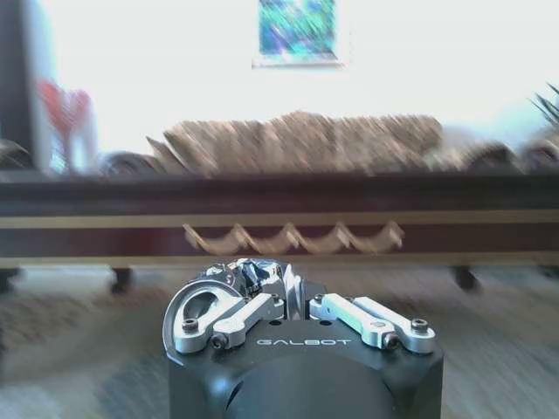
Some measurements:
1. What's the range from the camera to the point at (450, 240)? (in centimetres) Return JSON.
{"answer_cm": 63.5}
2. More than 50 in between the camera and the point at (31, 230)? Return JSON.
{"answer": false}
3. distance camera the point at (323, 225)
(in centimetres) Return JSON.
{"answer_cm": 63.3}
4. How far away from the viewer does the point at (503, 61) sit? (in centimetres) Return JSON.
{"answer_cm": 211.6}
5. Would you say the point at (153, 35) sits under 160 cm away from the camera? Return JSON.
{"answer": false}
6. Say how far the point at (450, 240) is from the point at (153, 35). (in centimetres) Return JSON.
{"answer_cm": 221.2}
